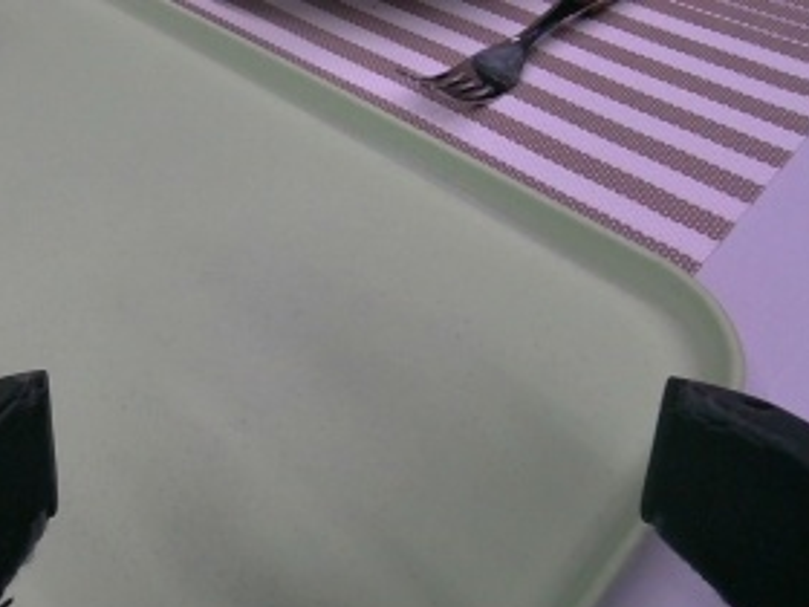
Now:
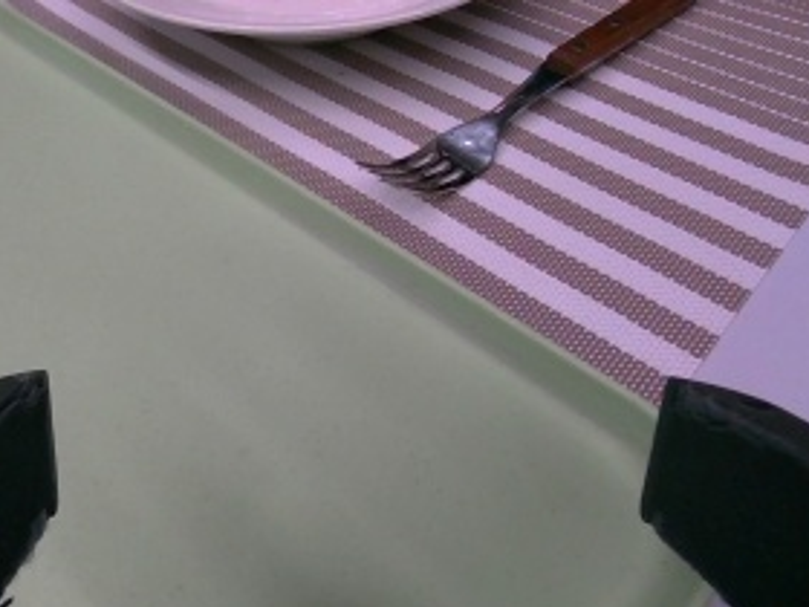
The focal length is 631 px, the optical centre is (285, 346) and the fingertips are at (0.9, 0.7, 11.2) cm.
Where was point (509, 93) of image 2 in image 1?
[532, 22]
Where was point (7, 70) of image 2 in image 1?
[55, 2]
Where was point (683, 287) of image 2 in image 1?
[700, 183]
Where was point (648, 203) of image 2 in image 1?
[667, 114]
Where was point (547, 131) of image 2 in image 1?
[570, 55]
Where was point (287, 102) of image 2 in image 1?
[322, 30]
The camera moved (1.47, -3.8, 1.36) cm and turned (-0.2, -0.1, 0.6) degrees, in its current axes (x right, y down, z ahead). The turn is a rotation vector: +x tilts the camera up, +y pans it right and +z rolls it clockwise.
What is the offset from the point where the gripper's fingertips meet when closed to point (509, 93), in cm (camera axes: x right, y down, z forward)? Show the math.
Match in image 1: (532, 22)
Lens distortion: small
Without the rotation = (532, 22) rotated by (0.2, 0.1, -0.6) degrees = (530, 16)
Parallax in y = 16 - 93 = -77 px
Pixels from centre = 16 - 346 = -330 px
Depth = (focal length * move down - pixels from centre * move ahead) / parallax = (631 * (-3.8) - (-330) * 1.36) / (-77) = (-2397.8 - (-448.8)) / (-77) = -1949 / (-77) = 25.3 cm
Right of the camera = (x - centre x) * depth / focal length = (509 - 285) * 25.3 / 631 = 9.0 cm
Down from the camera = (y - centre y) * depth / focal length = (93 - 346) * 25.3 / 631 = -10.1 cm
Offset = (right, down, depth) - fingertips = (9.0, -10.1, 25.3) - (0.9, 0.7, 11.2) = (8.1, -10.8, 14.1) cm
Between the fingers? no
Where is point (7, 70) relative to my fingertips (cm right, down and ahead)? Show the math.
Match in image 1: (55, 2)
Lens distortion: small
Without the rotation = (55, 2) rotated by (0.2, 0.1, -0.6) degrees = (52, 2)
Parallax in y = 2 - 70 = -68 px
Pixels from centre = 2 - 346 = -344 px
Depth = (focal length * move down - pixels from centre * move ahead) / parallax = (631 * (-3.8) - (-344) * 1.36) / (-68) = (-2397.8 - (-467.84)) / (-68) = -1929.96 / (-68) = 28.4 cm
Right of the camera = (x - centre x) * depth / focal length = (7 - 285) * 28.4 / 631 = -12.5 cm
Down from the camera = (y - centre y) * depth / focal length = (70 - 346) * 28.4 / 631 = -12.4 cm
Offset = (right, down, depth) - fingertips = (-12.5, -12.4, 28.4) - (0.9, 0.7, 11.2) = (-13.4, -13.1, 17.2) cm
Between the fingers? no
